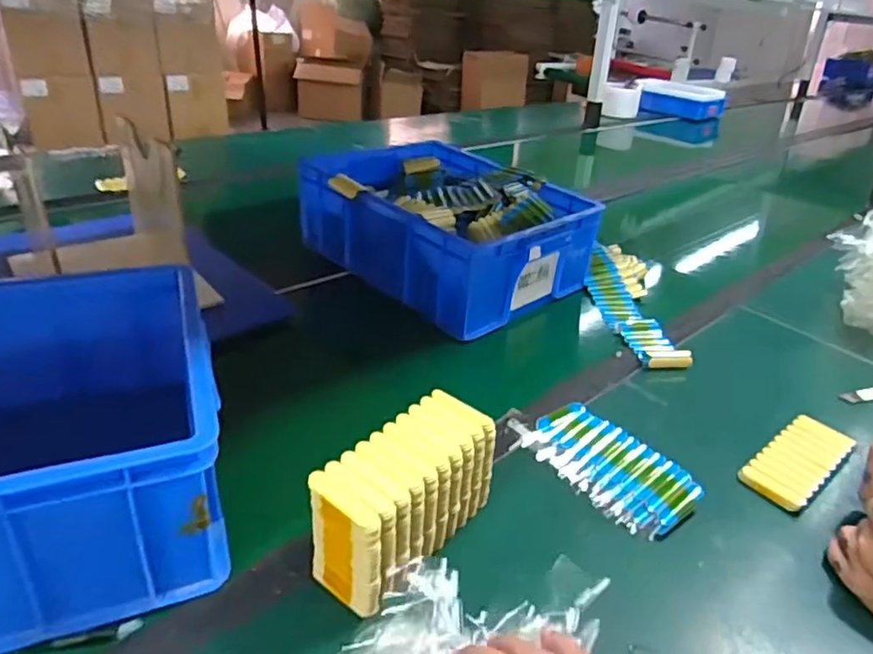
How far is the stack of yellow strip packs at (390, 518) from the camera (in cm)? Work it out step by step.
Edge pixels: (314, 580), (485, 414)
Physical span ~ 19.5 cm
Span in the image = sqrt((485 - 314)**2 + (580 - 414)**2) = 238 px
Focal length ~ 630 px
Distance from the camera = focal length * physical span / span in the image = 630 * 19.5 / 238 = 51.6 cm
